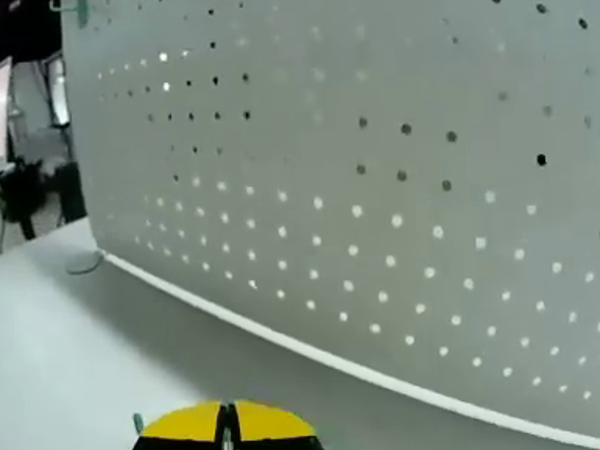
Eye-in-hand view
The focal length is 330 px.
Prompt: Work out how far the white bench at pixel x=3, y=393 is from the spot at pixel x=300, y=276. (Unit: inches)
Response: 10.3 inches

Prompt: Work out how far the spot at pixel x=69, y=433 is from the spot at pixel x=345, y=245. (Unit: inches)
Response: 8.9 inches

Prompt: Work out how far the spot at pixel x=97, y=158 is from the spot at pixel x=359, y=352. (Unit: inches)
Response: 12.8 inches

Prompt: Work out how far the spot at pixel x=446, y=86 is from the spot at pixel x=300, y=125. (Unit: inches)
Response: 3.5 inches

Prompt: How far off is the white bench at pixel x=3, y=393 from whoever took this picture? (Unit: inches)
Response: 6.2 inches

